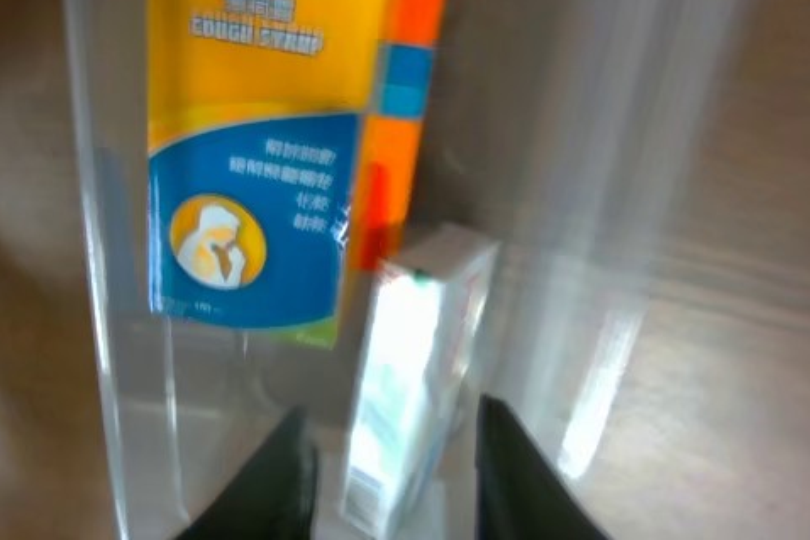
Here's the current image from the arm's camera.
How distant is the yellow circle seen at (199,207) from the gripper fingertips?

The gap is 83 mm.

